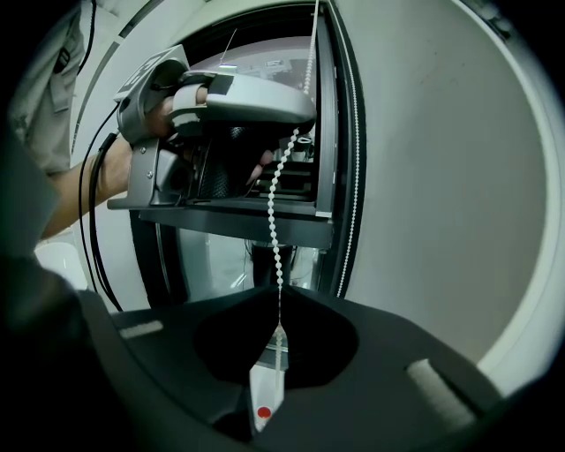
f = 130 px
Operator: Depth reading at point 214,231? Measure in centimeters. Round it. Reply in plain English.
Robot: Roughly 33 centimeters from the viewpoint.
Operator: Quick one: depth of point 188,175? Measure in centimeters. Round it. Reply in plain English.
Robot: 10 centimeters, roughly.
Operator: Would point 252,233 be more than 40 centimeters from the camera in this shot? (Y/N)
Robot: N
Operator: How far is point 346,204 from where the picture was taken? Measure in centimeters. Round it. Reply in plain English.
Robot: I'd estimate 22 centimeters.
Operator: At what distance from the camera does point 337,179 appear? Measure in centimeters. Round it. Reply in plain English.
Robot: Depth: 26 centimeters.
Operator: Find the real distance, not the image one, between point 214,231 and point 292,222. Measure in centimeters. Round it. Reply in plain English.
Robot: roughly 21 centimeters
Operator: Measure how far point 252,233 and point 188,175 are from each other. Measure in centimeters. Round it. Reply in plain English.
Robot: Somewhere around 22 centimeters.
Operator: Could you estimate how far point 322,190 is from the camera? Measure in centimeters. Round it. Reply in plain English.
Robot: It's roughly 26 centimeters from the lens.
